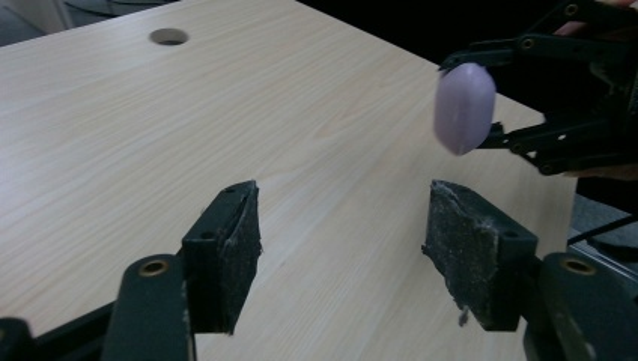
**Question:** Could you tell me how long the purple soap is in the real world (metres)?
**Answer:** 0.052m

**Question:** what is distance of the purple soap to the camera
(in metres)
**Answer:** 0.183m

